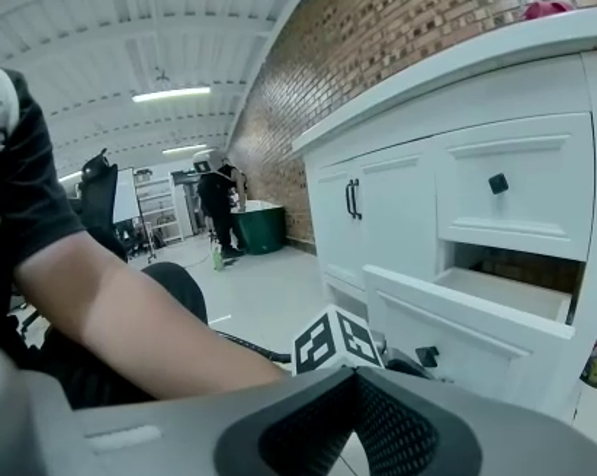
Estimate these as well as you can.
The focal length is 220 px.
what is distance of the spot at pixel [191, 100] to the camera
Give it in cm. Digits only.
446
I want to know how far the spot at pixel [289, 144] is from the spot at pixel [559, 285]. Give it in cm. Digits only.
250
How far away does the spot at pixel [263, 99] sit from the point where this was shot in cm? Digits only.
303
Guess how far the spot at pixel [559, 285] is from the lens. Give it in cm. Digits only.
40
